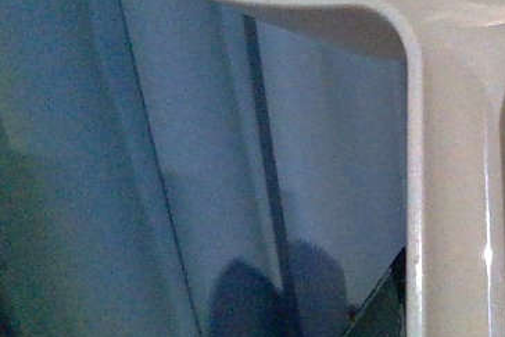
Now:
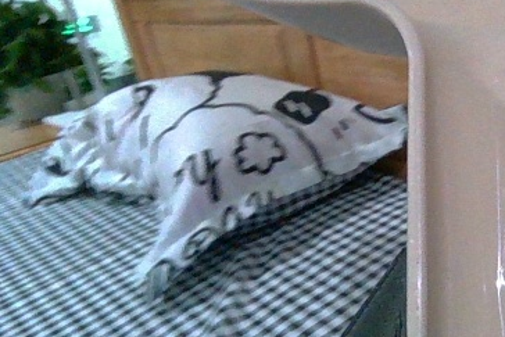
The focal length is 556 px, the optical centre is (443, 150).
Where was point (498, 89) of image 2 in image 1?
moved
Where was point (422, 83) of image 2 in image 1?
moved
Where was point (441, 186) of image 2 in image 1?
moved
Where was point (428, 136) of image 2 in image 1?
moved
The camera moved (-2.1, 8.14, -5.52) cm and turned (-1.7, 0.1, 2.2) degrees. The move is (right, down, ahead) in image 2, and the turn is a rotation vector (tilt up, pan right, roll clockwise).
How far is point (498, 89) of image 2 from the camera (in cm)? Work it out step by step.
In image 1: it moved, so can't triangulate
Depth by eye ≈ 10.7 cm
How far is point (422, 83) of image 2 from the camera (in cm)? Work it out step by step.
In image 1: it moved, so can't triangulate
Depth by eye ≈ 9.8 cm
